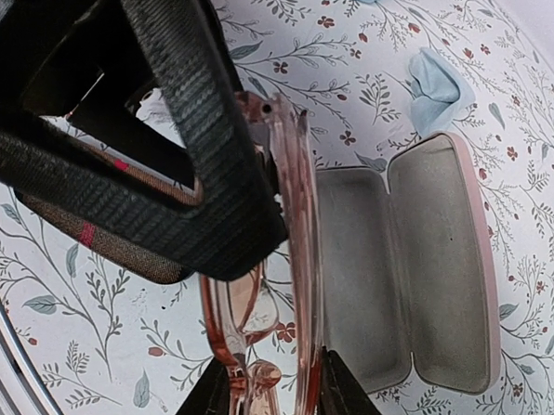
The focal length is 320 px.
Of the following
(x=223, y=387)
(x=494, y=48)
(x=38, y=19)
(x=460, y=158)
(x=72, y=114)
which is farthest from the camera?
(x=494, y=48)

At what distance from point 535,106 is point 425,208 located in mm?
280

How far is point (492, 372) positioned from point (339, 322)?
10.9 cm

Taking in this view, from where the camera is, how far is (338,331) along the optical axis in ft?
0.681

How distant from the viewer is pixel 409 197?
0.675ft

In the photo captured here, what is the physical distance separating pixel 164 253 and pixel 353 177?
0.192m

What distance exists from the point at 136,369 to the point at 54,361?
0.225 feet

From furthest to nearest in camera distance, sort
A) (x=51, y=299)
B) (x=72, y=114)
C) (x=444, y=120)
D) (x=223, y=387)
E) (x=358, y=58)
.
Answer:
1. (x=358, y=58)
2. (x=444, y=120)
3. (x=51, y=299)
4. (x=72, y=114)
5. (x=223, y=387)

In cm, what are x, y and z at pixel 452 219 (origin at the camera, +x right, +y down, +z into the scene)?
(10.8, 0.8, 17.5)

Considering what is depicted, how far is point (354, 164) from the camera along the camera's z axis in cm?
23.9

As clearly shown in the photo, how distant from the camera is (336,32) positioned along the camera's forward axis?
269 millimetres

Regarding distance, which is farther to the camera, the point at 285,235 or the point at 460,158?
the point at 460,158

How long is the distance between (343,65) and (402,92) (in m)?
0.060

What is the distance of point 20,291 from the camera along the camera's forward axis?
0.605 feet

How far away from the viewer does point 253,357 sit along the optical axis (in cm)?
20.0

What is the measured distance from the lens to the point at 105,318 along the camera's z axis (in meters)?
0.191

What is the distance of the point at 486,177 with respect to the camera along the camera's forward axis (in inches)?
10.05

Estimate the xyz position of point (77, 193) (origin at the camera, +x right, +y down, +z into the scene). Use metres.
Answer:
(-0.033, -0.002, 0.045)

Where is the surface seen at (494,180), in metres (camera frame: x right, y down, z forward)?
(0.211, -0.025, 0.256)

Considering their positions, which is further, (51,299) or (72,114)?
(51,299)

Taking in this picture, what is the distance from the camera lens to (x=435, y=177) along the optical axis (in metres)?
0.183

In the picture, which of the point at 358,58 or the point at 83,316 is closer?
the point at 83,316

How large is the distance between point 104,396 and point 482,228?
271 mm
